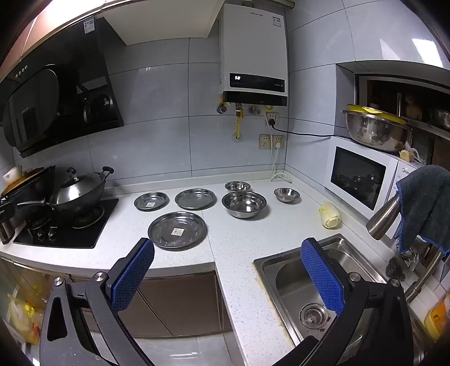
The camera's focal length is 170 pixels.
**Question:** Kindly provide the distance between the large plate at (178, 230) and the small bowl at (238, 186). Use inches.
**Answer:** 16.2 inches.

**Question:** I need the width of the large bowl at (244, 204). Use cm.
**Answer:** 17.6 centimeters.

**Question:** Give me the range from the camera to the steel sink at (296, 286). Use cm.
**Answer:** 42.1 centimeters.

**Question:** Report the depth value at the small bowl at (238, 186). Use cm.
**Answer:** 89.0 centimeters.

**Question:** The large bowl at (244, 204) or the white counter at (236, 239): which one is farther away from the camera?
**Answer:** The large bowl.

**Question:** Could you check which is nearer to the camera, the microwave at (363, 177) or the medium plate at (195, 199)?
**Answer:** The microwave.

